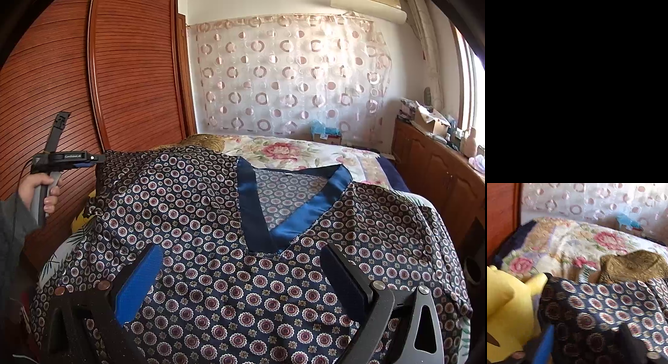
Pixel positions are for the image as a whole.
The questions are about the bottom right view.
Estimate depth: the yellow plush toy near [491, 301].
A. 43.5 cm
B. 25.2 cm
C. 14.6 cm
B
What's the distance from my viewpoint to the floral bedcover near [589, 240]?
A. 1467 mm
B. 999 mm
B
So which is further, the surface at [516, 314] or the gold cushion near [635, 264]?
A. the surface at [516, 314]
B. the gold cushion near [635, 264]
A
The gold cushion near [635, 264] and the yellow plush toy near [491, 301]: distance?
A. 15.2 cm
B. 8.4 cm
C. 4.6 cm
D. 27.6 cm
D
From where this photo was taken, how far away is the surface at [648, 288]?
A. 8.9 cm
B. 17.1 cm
B
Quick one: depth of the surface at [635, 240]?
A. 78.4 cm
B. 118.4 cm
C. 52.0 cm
B
